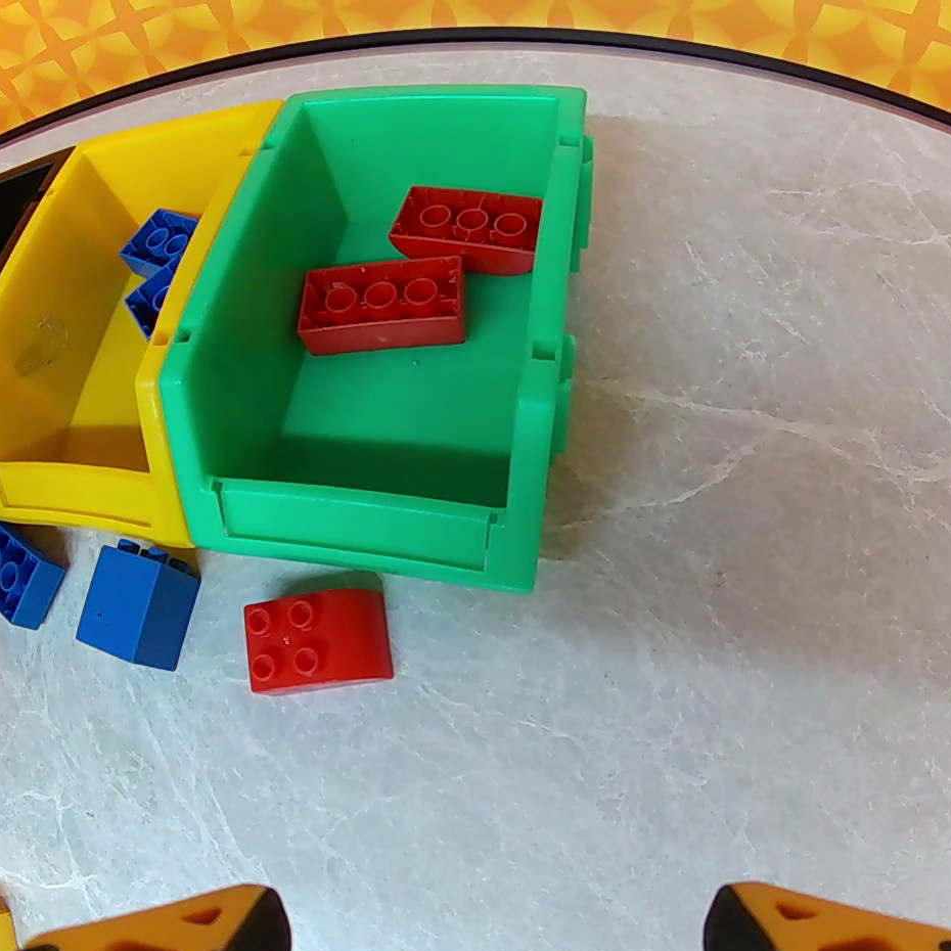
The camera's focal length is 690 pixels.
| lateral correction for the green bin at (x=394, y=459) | left |
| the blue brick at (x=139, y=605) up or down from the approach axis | down |
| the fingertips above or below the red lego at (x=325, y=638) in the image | below |
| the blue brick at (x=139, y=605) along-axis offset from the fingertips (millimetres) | 135 |
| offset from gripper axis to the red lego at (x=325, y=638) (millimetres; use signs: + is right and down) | (-53, 43) |
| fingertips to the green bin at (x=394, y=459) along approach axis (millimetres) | 187 |
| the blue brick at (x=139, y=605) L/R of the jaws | left |
